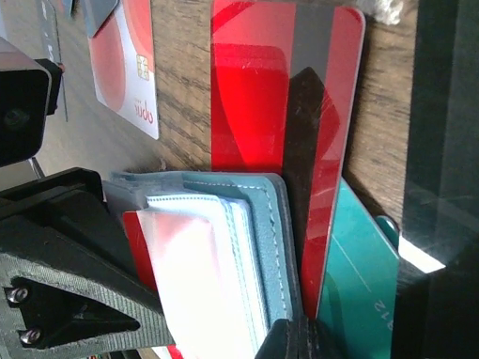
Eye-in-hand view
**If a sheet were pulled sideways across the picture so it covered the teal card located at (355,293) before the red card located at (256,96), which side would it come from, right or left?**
right

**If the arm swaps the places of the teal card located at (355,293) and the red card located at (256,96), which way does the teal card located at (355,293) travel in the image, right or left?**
left

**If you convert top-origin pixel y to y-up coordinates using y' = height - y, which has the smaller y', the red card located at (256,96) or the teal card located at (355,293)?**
the teal card

